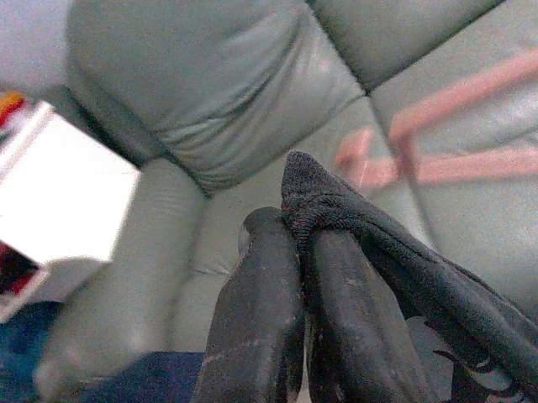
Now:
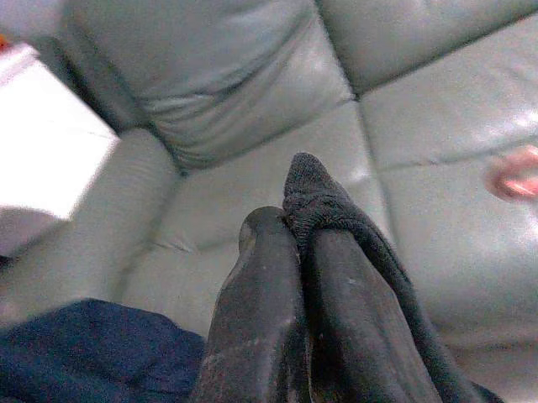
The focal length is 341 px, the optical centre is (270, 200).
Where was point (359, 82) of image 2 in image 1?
[367, 78]
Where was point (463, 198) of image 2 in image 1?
[498, 189]
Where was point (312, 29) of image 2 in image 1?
[311, 33]
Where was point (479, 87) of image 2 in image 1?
[496, 65]
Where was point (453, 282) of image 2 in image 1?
[502, 279]
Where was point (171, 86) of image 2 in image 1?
[183, 114]
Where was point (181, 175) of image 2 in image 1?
[207, 197]
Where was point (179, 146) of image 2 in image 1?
[200, 170]
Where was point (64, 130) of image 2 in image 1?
[90, 175]
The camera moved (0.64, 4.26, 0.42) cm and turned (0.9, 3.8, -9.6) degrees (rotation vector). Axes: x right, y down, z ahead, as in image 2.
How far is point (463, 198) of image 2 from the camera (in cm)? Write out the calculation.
Match in image 1: (498, 189)
Lens distortion: small
With the camera's turn undone = (498, 189) rotated by (-0.9, -3.8, 9.6) degrees = (465, 229)
Shift in y = 229 - 198 = 31 px
Pixels from centre = 229 - 200 = 29 px
Depth = (focal length * move down - pixels from centre * move ahead) / shift = (341 * 4.26 - 29 * 0.42) / 31 = (1452.66 - 12.18) / 31 = 1440.48 / 31 = 46.5 cm
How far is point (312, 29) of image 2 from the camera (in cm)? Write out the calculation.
Match in image 1: (311, 33)
Lens distortion: small
With the camera's turn undone = (311, 33) rotated by (-0.9, -3.8, 9.6) degrees = (314, 48)
Shift in y = 48 - 29 = 19 px
Pixels from centre = 48 - 200 = -152 px
Depth = (focal length * move down - pixels from centre * move ahead) / shift = (341 * 4.26 - (-152) * 0.42) / 19 = (1452.66 - (-63.84)) / 19 = 1516.5 / 19 = 79.8 cm
